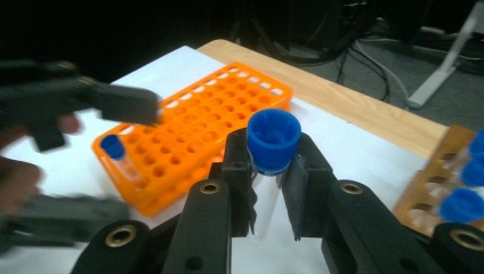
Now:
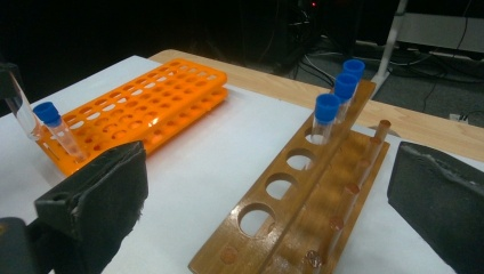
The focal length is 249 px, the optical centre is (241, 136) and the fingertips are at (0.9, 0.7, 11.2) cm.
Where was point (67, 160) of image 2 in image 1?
[125, 185]
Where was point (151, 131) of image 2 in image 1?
[213, 156]
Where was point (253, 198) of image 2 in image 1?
out of view
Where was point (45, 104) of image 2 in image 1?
[110, 138]
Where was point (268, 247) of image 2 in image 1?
out of view
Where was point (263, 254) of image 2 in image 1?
out of view
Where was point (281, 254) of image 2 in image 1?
out of view
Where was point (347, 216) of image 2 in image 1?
out of view
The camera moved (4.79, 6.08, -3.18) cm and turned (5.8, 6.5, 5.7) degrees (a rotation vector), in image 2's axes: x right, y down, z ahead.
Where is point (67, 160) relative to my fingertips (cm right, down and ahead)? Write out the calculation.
Same point in image 1: (125, 185)
Lens distortion: small
Corrected for the turn = (125, 185) rotated by (-5.8, -6.5, -5.7) degrees = (92, 230)
Shift in y = 230 − 160 = 70 px
Pixels from centre = 230 − 136 = 94 px
Depth = (focal length × move down − pixels from centre × move ahead) / shift = (249 × 6.08 − 94 × (-3.18)) / 70 = (1513.92 − (-298.92)) / 70 = 1812.84 / 70 = 25.9 cm
Right of the camera ≈ -18.3 cm
Down from the camera ≈ 2.5 cm
From the fingertips = (right, down, depth) − fingertips = (-18.3, 2.5, 25.9) − (0.9, 0.7, 11.2) = (-19.2, 1.8, 14.7) cm
Would closing now pinch that exact spot? no
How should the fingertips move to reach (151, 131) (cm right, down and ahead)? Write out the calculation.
Same point in image 1: (213, 156)
Lens distortion: small
Corrected for the turn = (213, 156) rotated by (-5.8, -6.5, -5.7) degrees = (187, 187)
Shift in y = 187 − 131 = 56 px
Pixels from centre = 187 − 136 = 51 px
Depth = (focal length × move down − pixels from centre × move ahead) / shift = (249 × 6.08 − 51 × (-3.18)) / 56 = (1513.92 − (-162.18)) / 56 = 1676.1 / 56 = 29.9 cm
Right of the camera = (x − centre x) × depth / focal length = (151 − 241) × 29.9 / 249 = -10.8 cm
Down from the camera = (y − centre y) × depth / focal length = (131 − 136) × 29.9 / 249 = -0.6 cm
From the fingertips = (right, down, depth) − fingertips = (-10.8, -0.6, 29.9) − (0.9, 0.7, 11.2) = (-11.7, -1.3, 18.7) cm
Would closing now pinch that exact spot? no
